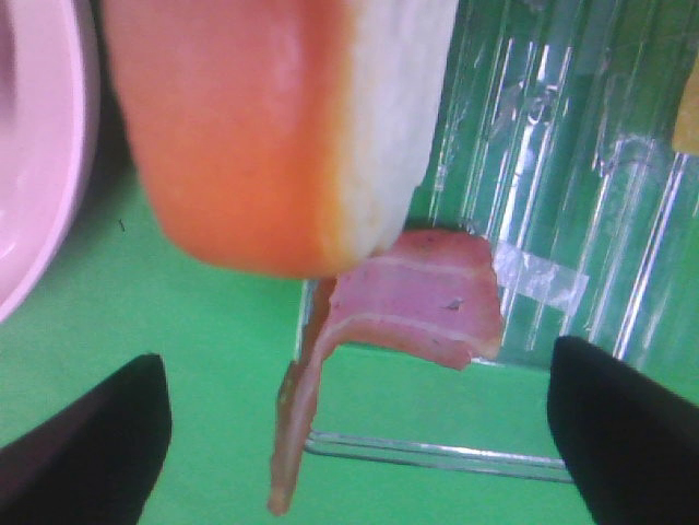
- distance from camera to pixel [487, 82]: 17.5 centimeters
- distance from camera to pixel [39, 313]: 19.7 centimeters
- distance from camera to pixel [97, 486]: 9.0 centimeters
- distance from camera to pixel [48, 451]: 8.0 centimeters
- distance from camera to pixel [175, 493]: 22.3 centimeters
- distance from camera to pixel [595, 190]: 18.6 centimeters
- pixel [99, 500] camera depth: 9.0 centimeters
- 3D dist pixel [595, 190] to pixel [175, 493]: 19.8 centimeters
